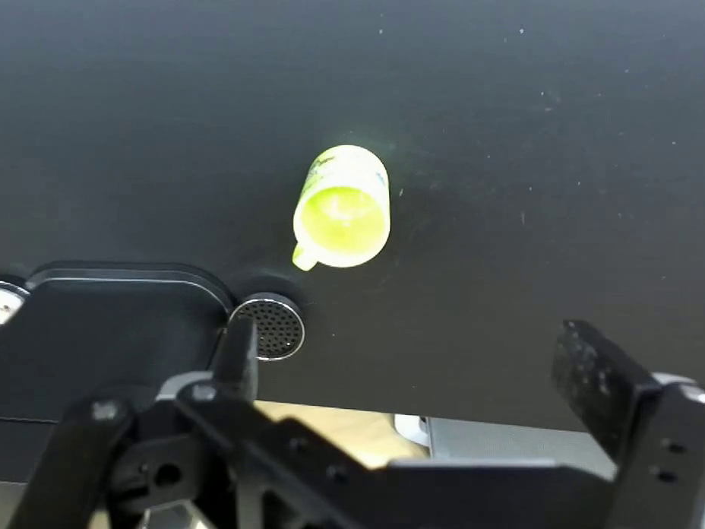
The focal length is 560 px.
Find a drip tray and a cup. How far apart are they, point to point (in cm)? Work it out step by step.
Drip tray: pixel (278, 326), depth ~ 66.3 cm
Cup: pixel (343, 207), depth ~ 53.6 cm
Gap in the image plane ~ 14.3 cm
Depth gap = 66.3 - 53.6 = 12.7 cm
Distance = sqrt(gap in the image plane**2 + depth gap**2) = sqrt(14.3**2 + 12.7**2) = 19.1 cm
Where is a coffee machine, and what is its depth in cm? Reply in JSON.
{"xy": [81, 349], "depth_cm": 56.3}
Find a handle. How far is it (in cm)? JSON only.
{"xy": [304, 259], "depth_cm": 54.4}
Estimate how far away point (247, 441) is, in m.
0.093
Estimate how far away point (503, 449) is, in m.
0.781
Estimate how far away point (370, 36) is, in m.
0.504
